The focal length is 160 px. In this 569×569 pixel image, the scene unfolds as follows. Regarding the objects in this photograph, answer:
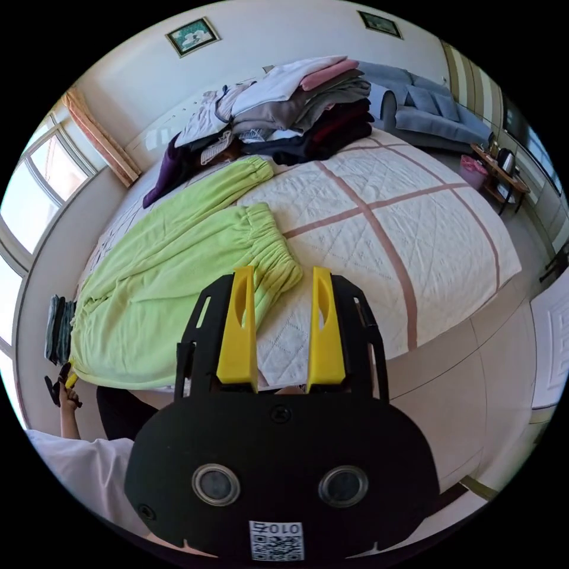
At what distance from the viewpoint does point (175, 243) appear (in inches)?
10.65

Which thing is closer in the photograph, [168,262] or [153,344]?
[153,344]

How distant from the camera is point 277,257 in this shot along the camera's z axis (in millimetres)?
180

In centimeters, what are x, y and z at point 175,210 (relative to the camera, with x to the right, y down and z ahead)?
(-26.0, -19.2, 31.4)

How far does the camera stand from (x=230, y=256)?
216mm

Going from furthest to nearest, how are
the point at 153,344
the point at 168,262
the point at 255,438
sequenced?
1. the point at 168,262
2. the point at 153,344
3. the point at 255,438

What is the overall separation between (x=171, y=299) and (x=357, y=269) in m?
0.265

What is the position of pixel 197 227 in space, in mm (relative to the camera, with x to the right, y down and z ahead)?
(-158, -114, 261)

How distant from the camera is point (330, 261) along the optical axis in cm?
17.8

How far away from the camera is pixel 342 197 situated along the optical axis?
209mm

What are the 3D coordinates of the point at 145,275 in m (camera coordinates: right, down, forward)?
(-0.293, -0.034, 0.272)

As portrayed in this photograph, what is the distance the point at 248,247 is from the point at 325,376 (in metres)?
0.185

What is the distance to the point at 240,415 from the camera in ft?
0.143

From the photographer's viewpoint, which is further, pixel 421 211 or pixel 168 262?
pixel 168 262

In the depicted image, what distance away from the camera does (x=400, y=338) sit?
6.14 inches

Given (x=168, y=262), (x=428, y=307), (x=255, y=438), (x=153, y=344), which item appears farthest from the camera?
(x=168, y=262)

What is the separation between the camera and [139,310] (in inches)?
9.40

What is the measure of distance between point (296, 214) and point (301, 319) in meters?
0.147

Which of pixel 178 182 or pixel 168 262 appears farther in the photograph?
pixel 178 182

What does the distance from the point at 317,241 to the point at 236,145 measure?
476mm

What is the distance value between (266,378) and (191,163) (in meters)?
0.665

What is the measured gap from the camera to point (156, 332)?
212 mm

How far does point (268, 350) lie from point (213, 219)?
229 millimetres
